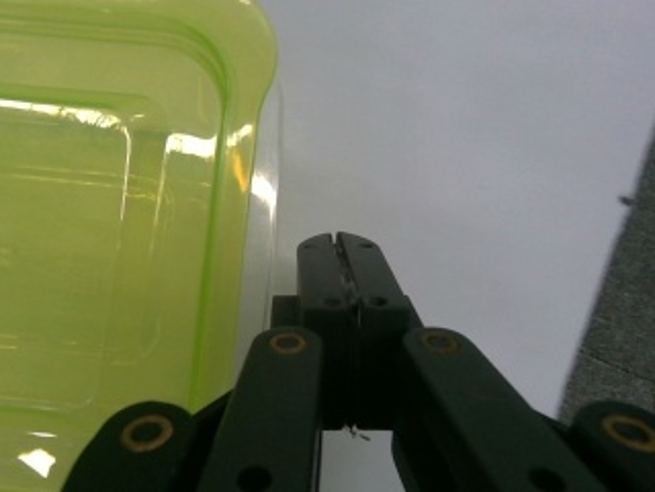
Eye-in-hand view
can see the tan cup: false
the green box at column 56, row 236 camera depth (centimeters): 13.2
